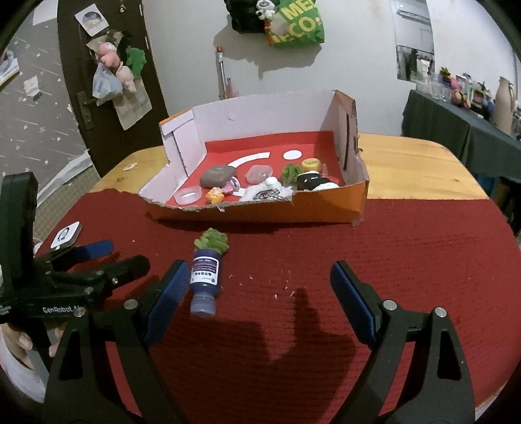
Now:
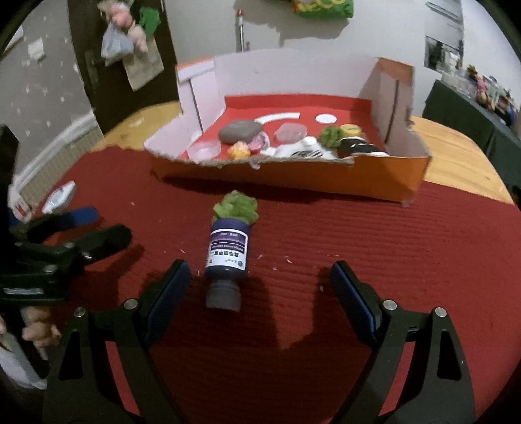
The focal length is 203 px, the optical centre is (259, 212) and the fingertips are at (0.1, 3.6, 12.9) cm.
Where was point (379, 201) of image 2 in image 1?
[330, 224]
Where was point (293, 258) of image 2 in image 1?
[255, 276]
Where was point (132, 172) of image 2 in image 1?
[130, 214]
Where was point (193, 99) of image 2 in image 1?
[177, 149]
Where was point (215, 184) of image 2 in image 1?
[196, 224]
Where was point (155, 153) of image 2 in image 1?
[148, 200]
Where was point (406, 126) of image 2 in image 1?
[355, 154]
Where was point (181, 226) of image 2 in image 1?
[172, 257]
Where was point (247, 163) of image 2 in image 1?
[216, 208]
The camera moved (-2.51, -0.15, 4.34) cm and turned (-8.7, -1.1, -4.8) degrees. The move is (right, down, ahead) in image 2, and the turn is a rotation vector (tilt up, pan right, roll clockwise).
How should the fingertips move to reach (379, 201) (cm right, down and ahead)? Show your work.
Match in image 1: (330, 224)
Lens distortion: too large to triangulate
Depth ~ 14.9 cm
Right of the camera ~ 10.1 cm
Down from the camera ~ -0.9 cm
Offset = (right, down, depth) - fingertips = (10.1, -0.9, 14.9) - (0.1, 3.6, 12.9) = (10.0, -4.5, 2.0) cm
Is that point where the fingertips would close? no
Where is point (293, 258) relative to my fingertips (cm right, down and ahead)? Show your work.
Match in image 1: (255, 276)
Lens distortion: small
Corrected for the turn = (255, 276) rotated by (8.7, 1.1, 4.8) degrees = (255, 243)
Parallax in x = 255 - 293 = -38 px
Pixels from centre = 255 - 259 = -4 px
Depth = (focal length * move right - pixels from centre * move ahead) / parallax = (203 * (-2.51) - (-4) * 4.34) / (-38) = (-509.53 - (-17.36)) / (-38) = -492.17 / (-38) = 13.0 cm
Right of the camera = (x - centre x) * depth / focal length = (293 - 259) * 13.0 / 203 = 2.2 cm
Down from the camera = (y - centre y) * depth / focal length = (258 - 212) * 13.0 / 203 = 2.9 cm
Offset = (right, down, depth) - fingertips = (2.2, 2.9, 13.0) - (0.1, 3.6, 12.9) = (2.1, -0.7, 0.1) cm
Is that point where the fingertips would close? maybe
